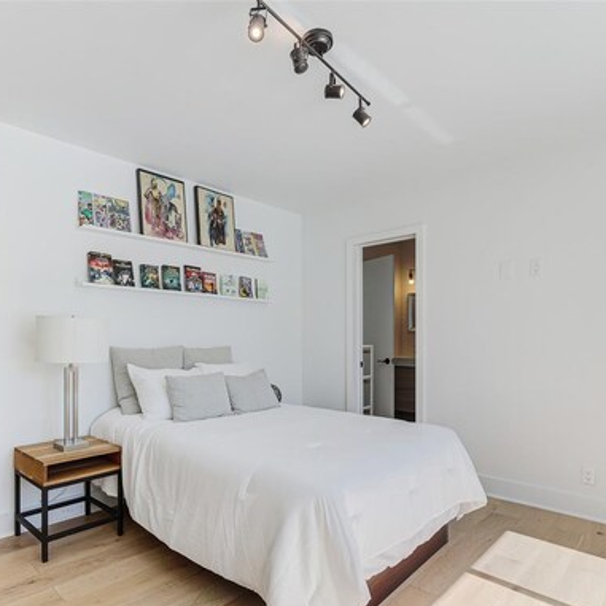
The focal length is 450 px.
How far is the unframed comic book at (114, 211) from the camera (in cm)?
327.5
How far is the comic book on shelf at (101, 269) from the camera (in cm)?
318.2
